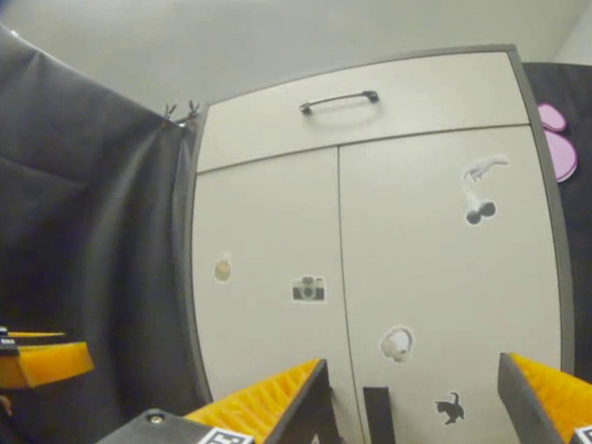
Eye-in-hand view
Prompt: Which sits closer to the camera, the point at (454, 37) or the point at (427, 90), in this frame?
Response: the point at (427, 90)

Prompt: Check whether the distance from the camera to the point at (380, 11) exceeds 1 m.
Response: yes

Prompt: How far does the camera sit from the point at (407, 32)?
Response: 1.882 m

Prompt: Give an estimate of the distance between the point at (407, 32) and the point at (270, 131).
Response: 2.108 m

Prompt: how far is it the point at (399, 61) to the point at (427, 90)
Response: 0.083 m

Prompt: Determine whether the point at (354, 141) is positioned farther from the camera than the point at (270, 131).
Response: no

